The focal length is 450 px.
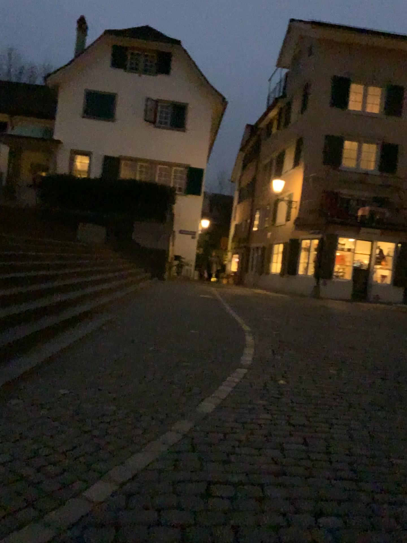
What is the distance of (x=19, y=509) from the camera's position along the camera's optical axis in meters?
2.18

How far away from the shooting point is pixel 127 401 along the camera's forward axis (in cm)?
377

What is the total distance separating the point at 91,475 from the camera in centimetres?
257

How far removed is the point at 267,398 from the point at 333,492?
1.63 meters

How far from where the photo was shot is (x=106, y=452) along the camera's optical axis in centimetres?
285

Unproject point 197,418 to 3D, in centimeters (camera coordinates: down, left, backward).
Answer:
(122, 4, -362)

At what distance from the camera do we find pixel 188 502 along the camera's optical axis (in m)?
2.39

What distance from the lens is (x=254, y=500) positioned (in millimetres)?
2461

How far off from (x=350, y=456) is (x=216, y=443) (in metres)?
0.93

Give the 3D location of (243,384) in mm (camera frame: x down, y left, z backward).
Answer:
(1221, -424, -4672)

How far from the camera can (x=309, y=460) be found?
300 centimetres

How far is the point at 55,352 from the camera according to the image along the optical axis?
4785 mm

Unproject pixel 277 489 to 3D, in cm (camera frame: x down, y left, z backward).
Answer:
(128, -43, -259)

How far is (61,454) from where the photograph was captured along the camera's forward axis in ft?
8.99
